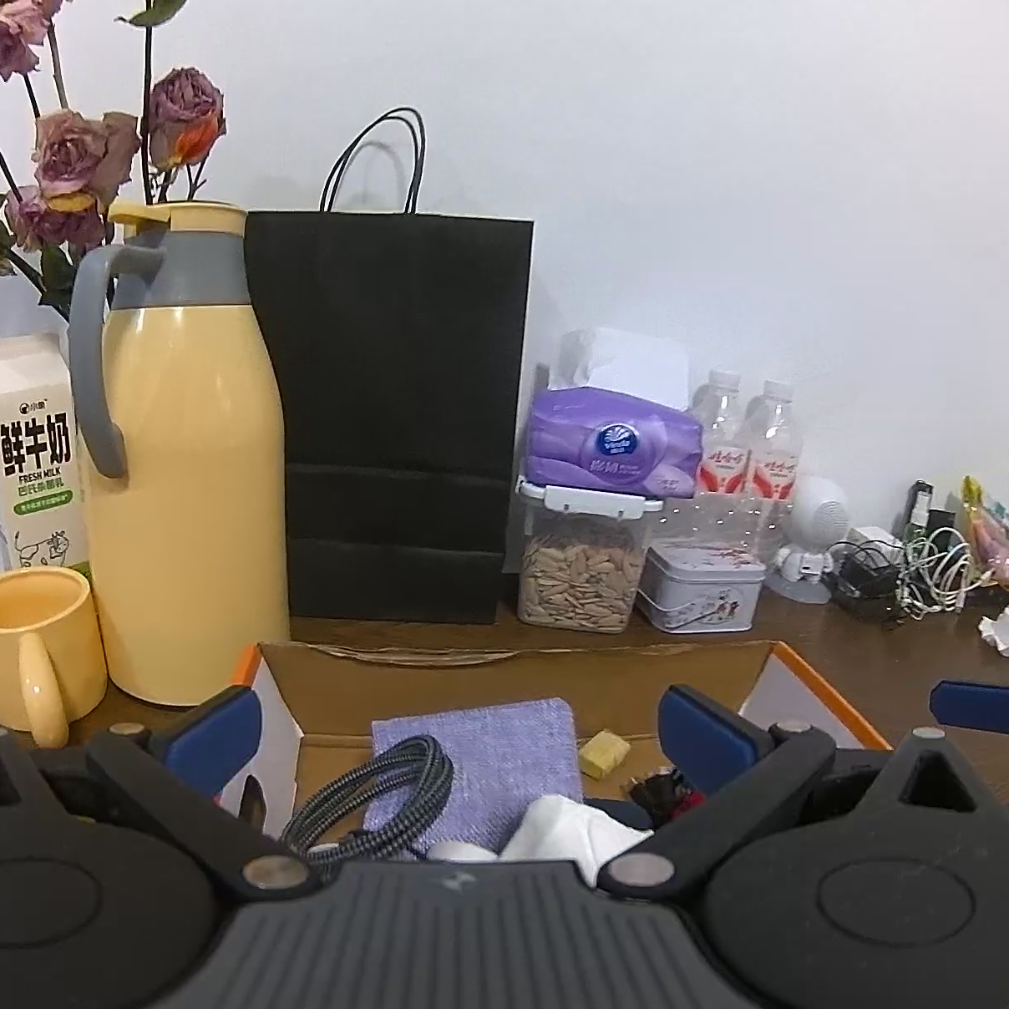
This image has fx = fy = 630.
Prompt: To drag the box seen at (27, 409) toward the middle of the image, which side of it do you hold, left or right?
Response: right

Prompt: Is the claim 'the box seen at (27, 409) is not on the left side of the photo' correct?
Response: no

